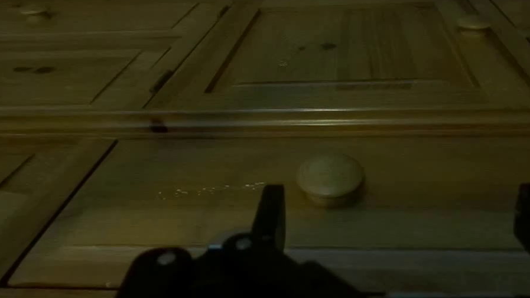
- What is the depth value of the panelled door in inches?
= 20.8
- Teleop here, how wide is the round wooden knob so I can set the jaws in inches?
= 1.8
